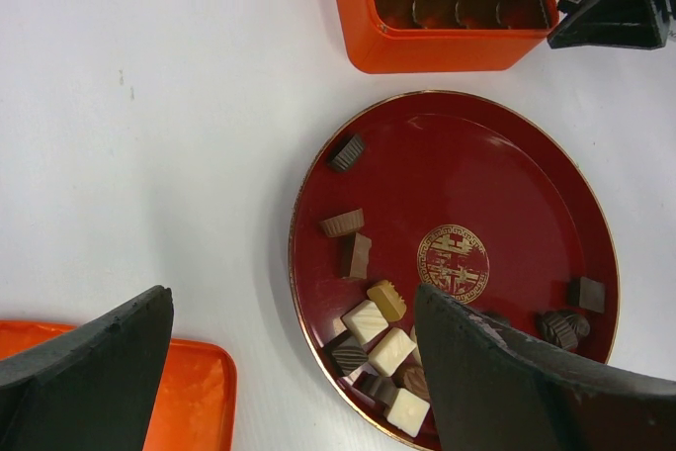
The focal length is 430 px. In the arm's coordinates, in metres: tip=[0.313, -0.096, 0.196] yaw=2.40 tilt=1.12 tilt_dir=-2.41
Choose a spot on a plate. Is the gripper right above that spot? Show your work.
Plate: pixel (504, 178)
Spot straight below the gripper: (247, 316)
Gap right in the picture: about 0.237 m
Gap up in the picture: about 0.126 m
Picture right, in the arm's axes = (cos(yaw), sin(yaw)) = (cos(2.40), sin(2.40)) = (-0.737, 0.675)
Picture up, in the arm's axes = (-sin(yaw), cos(yaw)) = (-0.675, -0.737)
Move = gap right * picture right + gap up * picture up = 0.237 * (-0.737, 0.675) + 0.126 * (-0.675, -0.737) = (-0.260, 0.067) m
Goal = tip + move = (0.313, -0.096) + (-0.260, 0.067) = (0.053, -0.029) m
Length of the move = sqrt((-0.260)^2 + 0.067^2) = 0.268 m
Lined up (within 0.02 m)? 0.268 >= 0.02, so no
